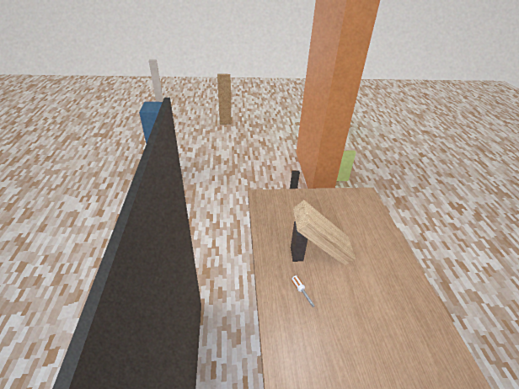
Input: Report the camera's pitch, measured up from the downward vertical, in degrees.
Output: 51°.
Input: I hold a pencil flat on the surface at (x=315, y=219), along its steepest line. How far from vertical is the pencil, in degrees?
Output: 47°.
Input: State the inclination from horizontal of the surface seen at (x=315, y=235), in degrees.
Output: 90°.
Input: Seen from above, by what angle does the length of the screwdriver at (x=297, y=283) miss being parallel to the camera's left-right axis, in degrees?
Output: 64°.
